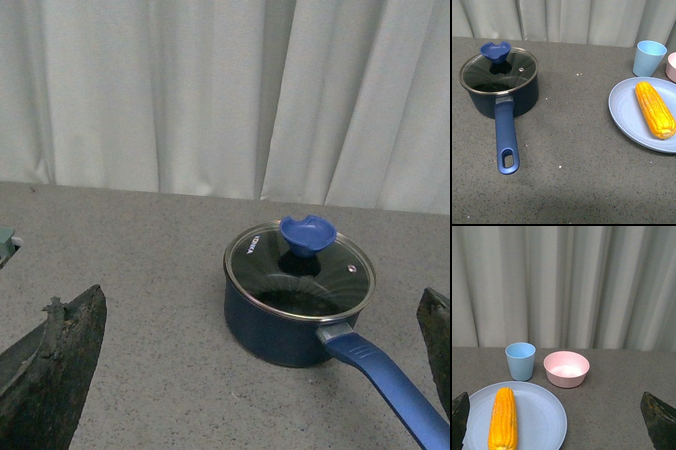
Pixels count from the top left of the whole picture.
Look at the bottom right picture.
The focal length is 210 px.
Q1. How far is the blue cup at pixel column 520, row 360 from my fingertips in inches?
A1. 16.1 inches

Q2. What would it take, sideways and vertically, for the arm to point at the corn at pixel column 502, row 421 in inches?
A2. left by 2.5 inches, then down by 9.1 inches

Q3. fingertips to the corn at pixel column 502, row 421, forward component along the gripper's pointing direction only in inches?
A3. 7.3 inches

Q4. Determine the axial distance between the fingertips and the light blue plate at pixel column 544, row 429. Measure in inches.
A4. 8.1 inches

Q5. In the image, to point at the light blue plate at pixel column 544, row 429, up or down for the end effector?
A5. down

